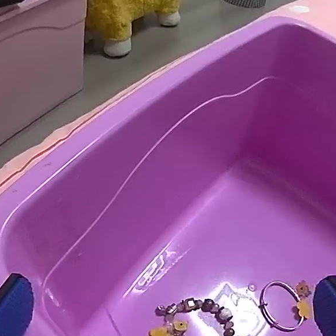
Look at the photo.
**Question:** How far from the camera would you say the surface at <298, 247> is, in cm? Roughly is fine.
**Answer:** It's 36 centimetres away.

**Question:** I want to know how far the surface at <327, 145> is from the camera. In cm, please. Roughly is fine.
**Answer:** 36 centimetres, roughly.

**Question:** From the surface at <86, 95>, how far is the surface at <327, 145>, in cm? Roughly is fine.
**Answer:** ~104 centimetres

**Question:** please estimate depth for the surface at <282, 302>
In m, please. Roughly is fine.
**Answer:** It's 0.32 metres away.

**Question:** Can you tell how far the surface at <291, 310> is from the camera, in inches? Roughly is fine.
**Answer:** It's 12 inches away.

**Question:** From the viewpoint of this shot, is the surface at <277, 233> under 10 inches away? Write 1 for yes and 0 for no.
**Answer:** 0

